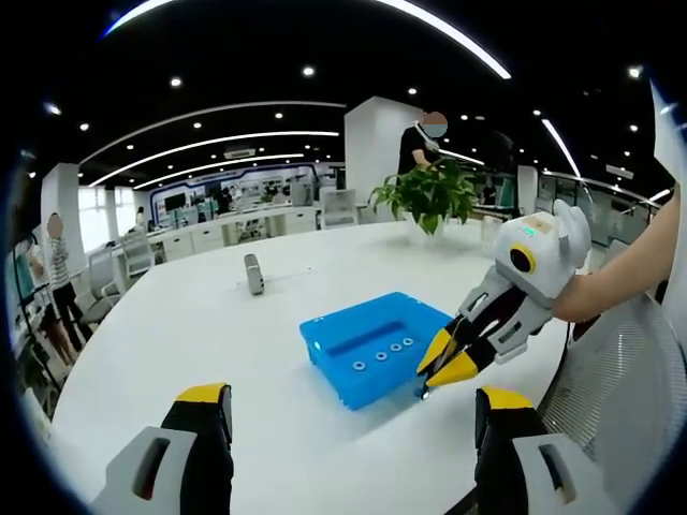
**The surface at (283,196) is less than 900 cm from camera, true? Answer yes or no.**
Yes

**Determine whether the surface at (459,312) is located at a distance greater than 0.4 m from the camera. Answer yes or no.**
No

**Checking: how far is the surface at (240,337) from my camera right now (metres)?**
0.328 m

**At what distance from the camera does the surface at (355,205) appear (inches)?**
112.8 in

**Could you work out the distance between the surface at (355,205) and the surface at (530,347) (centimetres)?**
282.7 cm

